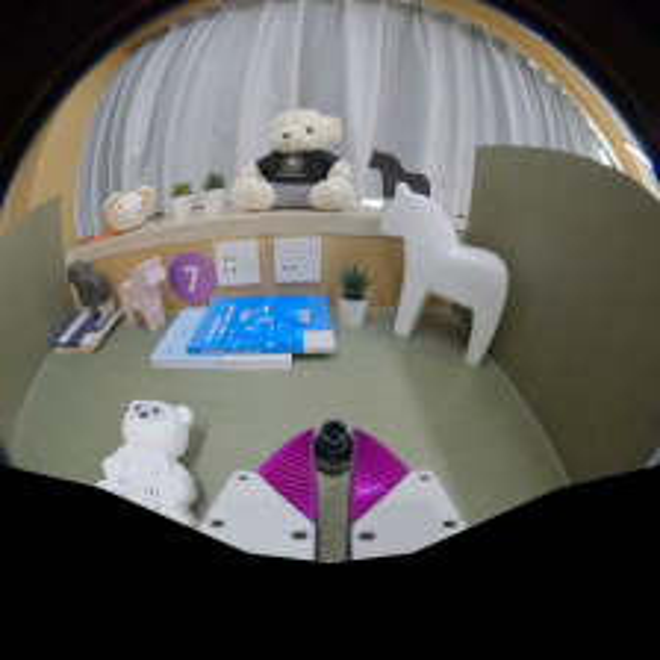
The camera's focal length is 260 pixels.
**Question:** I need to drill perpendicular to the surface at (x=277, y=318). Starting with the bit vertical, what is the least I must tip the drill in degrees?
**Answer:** about 1°

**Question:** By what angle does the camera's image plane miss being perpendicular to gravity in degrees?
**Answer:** about 57°

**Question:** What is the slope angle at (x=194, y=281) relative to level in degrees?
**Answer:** about 88°

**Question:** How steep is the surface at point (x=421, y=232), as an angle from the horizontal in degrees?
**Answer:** about 82°

